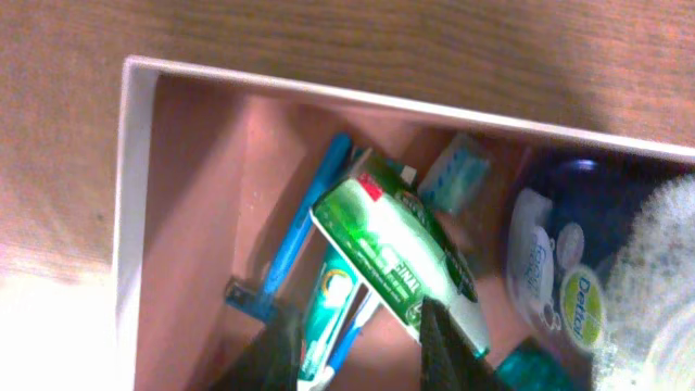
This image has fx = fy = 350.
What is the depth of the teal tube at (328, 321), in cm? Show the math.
Real size: about 2.0 cm
Endpoints: (306, 315), (341, 326)
Apparent size = sqrt((341 - 306)^2 + (326 - 315)^2) = 37 px
Distance from the camera = focal length * real size / apparent size = 350 * 2.0 / 37 = 18.9 cm
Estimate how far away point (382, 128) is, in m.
0.183
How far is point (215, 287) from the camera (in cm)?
18.9
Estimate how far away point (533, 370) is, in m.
0.192
